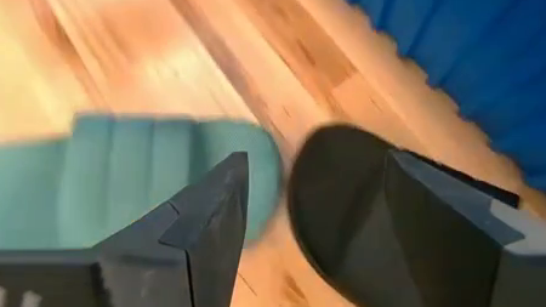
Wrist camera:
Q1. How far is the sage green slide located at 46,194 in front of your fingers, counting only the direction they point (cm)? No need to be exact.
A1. approximately 14cm

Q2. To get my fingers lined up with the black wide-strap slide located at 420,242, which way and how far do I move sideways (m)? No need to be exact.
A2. 0.02m right

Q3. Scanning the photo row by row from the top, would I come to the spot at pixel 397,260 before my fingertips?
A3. no

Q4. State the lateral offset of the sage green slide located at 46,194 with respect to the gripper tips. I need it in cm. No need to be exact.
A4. 18cm left

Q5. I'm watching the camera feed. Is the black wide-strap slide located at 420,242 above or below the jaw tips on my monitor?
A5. below

